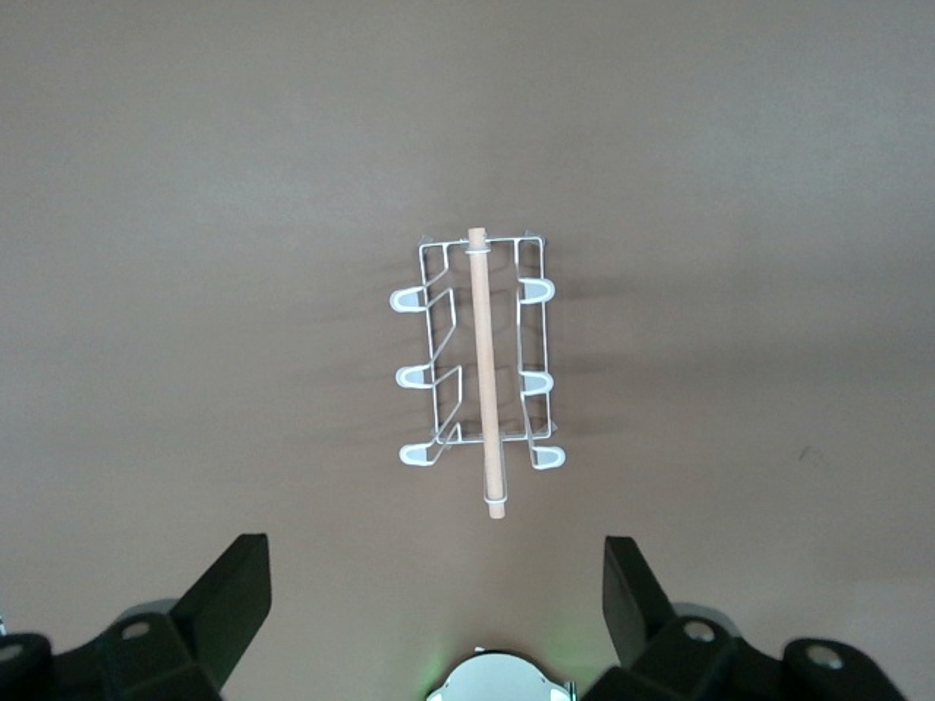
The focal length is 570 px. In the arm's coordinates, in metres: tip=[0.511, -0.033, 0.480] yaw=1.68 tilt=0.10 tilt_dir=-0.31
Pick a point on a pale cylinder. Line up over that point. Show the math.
Pale cylinder: at (478, 247)
Where the gripper would land: (475, 363)
Offset right in the image ~ 0.005 m
Offset up in the image ~ 0.094 m
Image right, in the arm's axes = (cos(yaw), sin(yaw)) = (cos(1.68), sin(1.68)) = (-0.109, 0.994)
Image up, in the arm's axes = (-sin(yaw), cos(yaw)) = (-0.994, -0.109)
Move = offset right * image right + offset up * image up = 0.005 * (-0.109, 0.994) + 0.094 * (-0.994, -0.109) = (-0.094, -0.005) m
New position = tip + move = (0.511, -0.033) + (-0.094, -0.005) = (0.417, -0.038) m
Distance to move = sqrt((-0.094)**2 + (-0.005)**2) = 0.094 m
Lined up before the move (within 0.02 m)? 0.094 >= 0.02, so no
